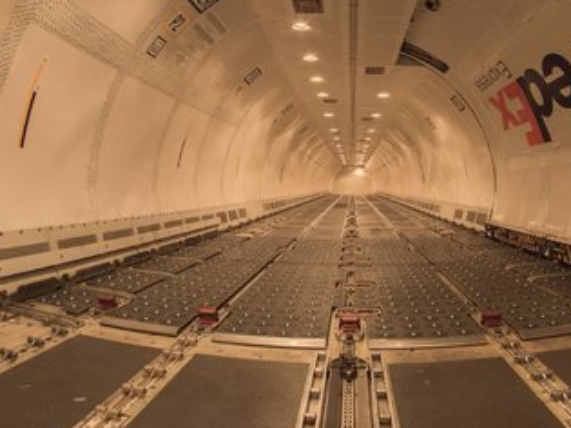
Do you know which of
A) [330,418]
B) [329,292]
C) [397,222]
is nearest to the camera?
[330,418]

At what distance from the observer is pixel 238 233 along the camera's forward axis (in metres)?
12.1

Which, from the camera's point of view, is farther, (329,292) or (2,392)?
(329,292)

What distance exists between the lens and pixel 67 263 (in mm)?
6340

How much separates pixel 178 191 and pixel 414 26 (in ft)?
20.6

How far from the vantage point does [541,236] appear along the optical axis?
7438 mm

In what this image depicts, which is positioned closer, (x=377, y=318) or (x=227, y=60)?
(x=377, y=318)

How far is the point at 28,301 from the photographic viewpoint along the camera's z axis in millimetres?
5462

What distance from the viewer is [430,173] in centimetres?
1873

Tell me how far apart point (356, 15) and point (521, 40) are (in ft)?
9.69

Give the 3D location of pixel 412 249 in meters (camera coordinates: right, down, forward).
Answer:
(2.76, 0.69, 8.52)

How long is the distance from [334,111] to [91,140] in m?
11.3

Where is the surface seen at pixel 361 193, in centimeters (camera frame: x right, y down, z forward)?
(931, -276, 4715)

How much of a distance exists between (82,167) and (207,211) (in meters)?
5.19

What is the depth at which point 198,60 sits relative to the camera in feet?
25.6

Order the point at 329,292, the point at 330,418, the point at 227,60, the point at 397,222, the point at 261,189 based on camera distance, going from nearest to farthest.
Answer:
1. the point at 330,418
2. the point at 329,292
3. the point at 227,60
4. the point at 397,222
5. the point at 261,189

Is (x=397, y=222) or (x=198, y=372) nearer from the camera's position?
(x=198, y=372)

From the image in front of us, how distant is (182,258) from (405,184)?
22637 mm

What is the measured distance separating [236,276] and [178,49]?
390cm

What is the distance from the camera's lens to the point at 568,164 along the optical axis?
254 inches

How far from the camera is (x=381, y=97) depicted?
524 inches

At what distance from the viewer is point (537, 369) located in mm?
3116

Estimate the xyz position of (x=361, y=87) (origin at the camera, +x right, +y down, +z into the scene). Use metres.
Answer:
(2.49, -4.05, 12.35)
